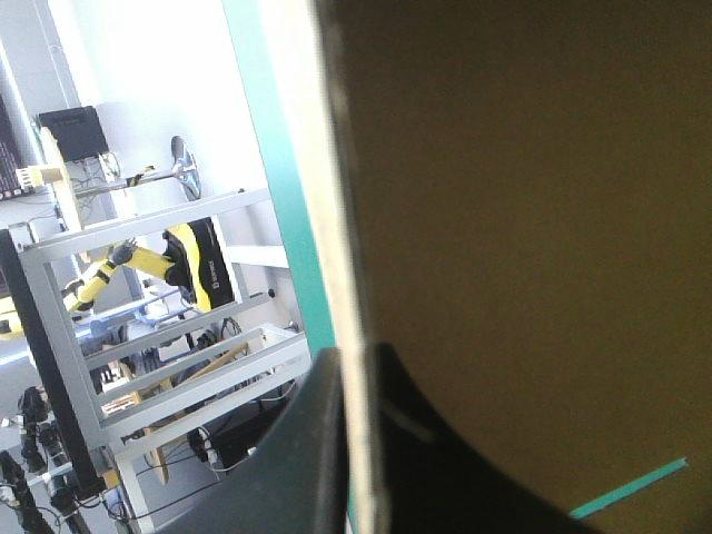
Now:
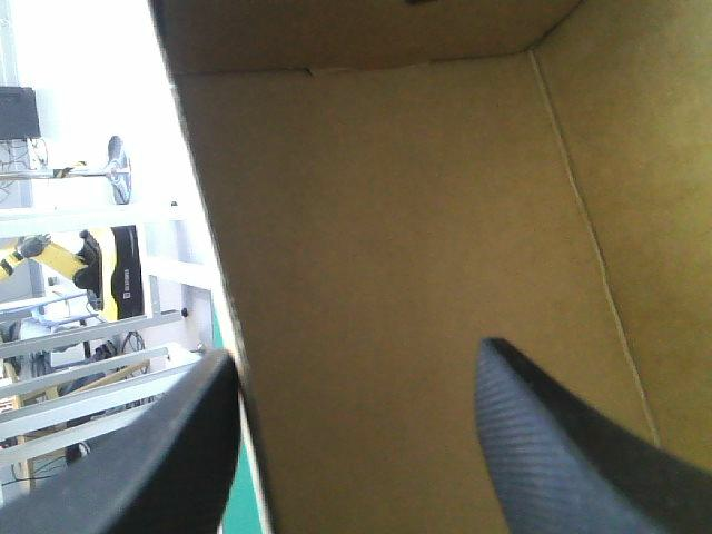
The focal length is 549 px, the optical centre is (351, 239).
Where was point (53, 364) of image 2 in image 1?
[163, 358]
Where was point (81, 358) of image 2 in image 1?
[186, 349]
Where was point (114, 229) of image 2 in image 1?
[191, 225]
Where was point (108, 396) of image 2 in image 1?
[217, 381]
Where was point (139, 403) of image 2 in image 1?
[246, 383]
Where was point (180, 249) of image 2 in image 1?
[256, 233]
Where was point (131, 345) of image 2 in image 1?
[229, 331]
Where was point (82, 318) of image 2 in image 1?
[180, 313]
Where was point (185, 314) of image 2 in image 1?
[272, 294]
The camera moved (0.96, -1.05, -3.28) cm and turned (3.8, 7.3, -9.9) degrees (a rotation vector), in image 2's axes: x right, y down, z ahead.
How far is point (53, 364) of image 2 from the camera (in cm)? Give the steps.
Match in image 1: (163, 358)
Lens distortion: small
Corrected for the turn = (163, 358) rotated by (-3.8, -7.3, 9.9) degrees = (55, 361)
Disparity in y = 361 − 364 = -3 px, too small to triangulate
Depth ≈ 282.7 cm
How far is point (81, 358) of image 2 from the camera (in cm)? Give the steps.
Match in image 1: (186, 349)
Lens distortion: small
Corrected for the turn = (186, 349) rotated by (-3.8, -7.3, 9.9) degrees = (82, 355)
Disparity in y = 355 − 358 = -3 px, too small to triangulate
Depth ≈ 289.3 cm
